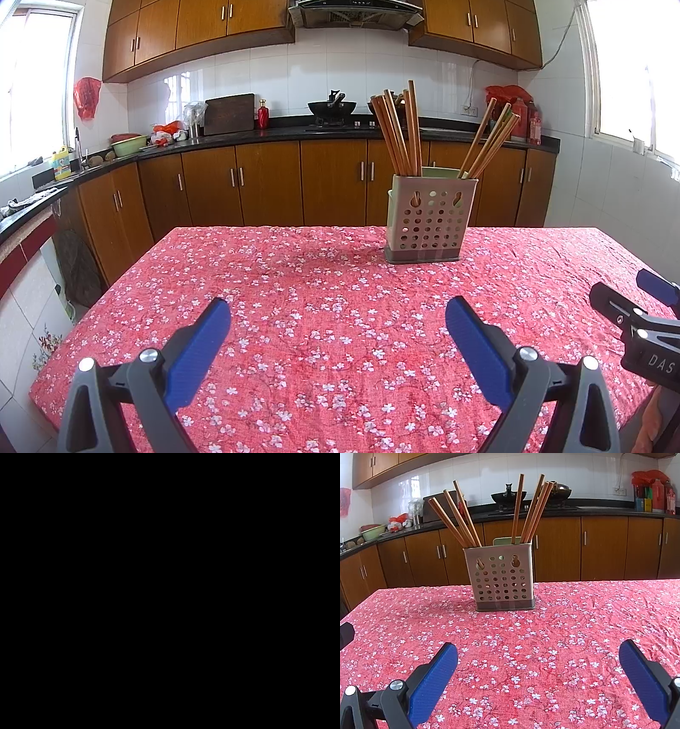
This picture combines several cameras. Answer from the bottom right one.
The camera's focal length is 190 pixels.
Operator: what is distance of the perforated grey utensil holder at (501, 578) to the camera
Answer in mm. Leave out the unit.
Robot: 389
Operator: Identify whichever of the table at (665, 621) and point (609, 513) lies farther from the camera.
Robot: point (609, 513)
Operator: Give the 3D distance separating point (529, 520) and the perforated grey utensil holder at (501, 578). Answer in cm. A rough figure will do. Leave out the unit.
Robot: 13
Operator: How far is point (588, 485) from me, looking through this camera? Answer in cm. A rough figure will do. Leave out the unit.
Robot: 171
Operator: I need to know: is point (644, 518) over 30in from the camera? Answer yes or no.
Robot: Yes.
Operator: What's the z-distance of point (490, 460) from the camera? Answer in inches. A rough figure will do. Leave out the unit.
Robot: 67
